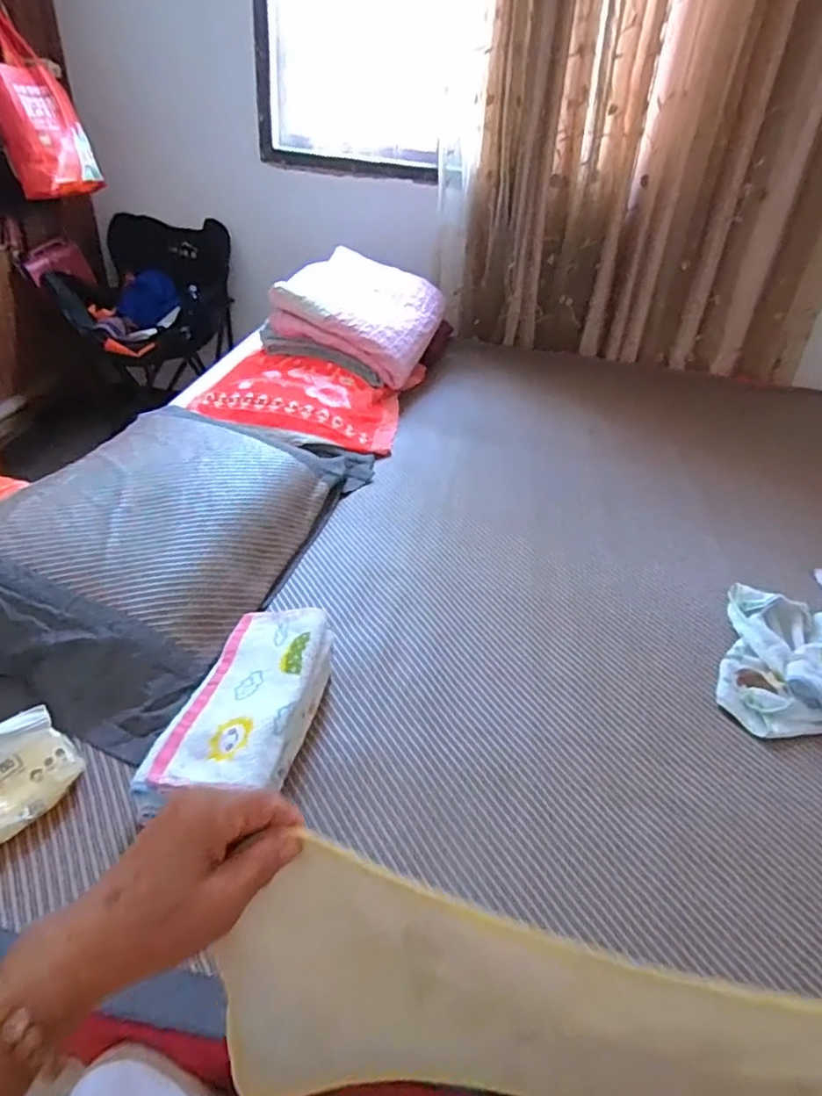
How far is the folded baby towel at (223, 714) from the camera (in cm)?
67.6
